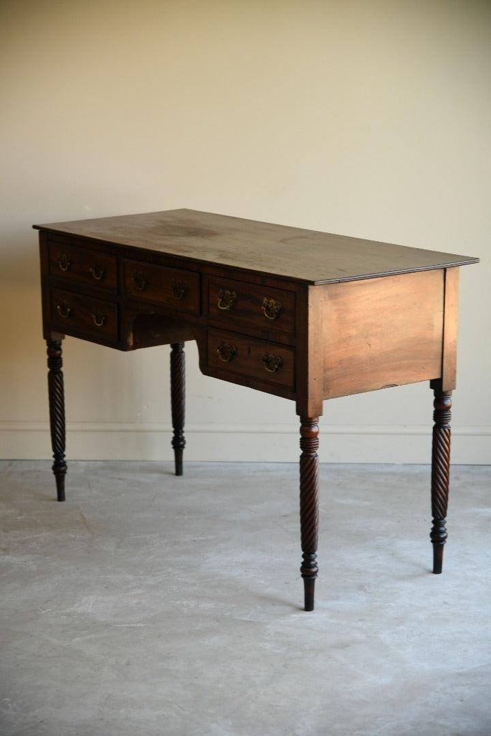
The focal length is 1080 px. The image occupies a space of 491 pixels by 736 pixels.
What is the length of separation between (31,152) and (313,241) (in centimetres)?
159

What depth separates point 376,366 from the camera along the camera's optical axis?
3078mm

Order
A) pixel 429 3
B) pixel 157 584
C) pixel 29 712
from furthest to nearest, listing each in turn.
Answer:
pixel 429 3
pixel 157 584
pixel 29 712

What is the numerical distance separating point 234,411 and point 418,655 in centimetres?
190

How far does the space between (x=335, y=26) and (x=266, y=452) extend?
1.78m

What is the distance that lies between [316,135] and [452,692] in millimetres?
2452

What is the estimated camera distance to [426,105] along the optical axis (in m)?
4.35

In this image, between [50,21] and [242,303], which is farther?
[50,21]

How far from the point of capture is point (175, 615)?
3.16 meters

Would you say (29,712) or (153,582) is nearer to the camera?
(29,712)

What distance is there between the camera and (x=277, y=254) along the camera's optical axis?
3240 millimetres

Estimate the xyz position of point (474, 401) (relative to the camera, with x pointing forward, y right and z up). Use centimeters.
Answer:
(457, 97, -14)

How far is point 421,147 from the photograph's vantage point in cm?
438

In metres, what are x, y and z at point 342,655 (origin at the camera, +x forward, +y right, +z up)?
(2.91, 0.26, -0.78)

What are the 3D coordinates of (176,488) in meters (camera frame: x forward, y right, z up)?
(4.31, -0.27, -0.48)

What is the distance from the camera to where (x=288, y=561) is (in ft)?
11.7

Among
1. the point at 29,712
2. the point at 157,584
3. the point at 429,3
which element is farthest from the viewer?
the point at 429,3

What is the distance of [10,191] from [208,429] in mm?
1309

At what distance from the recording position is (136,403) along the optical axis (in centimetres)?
466

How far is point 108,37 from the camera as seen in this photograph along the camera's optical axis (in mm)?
4379

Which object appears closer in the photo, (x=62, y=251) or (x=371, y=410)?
(x=62, y=251)

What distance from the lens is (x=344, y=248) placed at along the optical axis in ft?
11.0

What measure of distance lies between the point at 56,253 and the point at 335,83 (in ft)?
4.42
